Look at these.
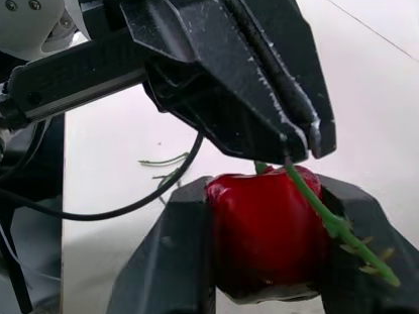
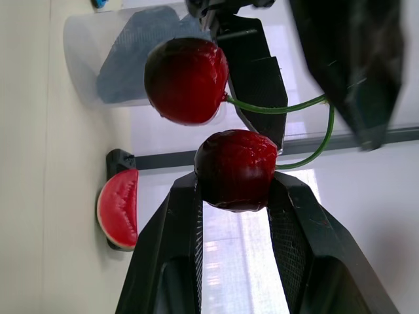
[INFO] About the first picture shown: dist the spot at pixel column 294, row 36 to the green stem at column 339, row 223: 3 cm
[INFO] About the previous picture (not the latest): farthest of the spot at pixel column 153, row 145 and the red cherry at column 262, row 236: The spot at pixel column 153, row 145
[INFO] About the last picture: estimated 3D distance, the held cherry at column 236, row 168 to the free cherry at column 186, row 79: 4 cm
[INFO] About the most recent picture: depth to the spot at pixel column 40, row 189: 29 cm
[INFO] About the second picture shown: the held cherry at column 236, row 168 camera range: 8 cm
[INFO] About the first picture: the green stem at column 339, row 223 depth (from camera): 7 cm
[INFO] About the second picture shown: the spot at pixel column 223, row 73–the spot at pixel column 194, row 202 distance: 5 cm
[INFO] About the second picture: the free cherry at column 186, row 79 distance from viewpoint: 9 cm
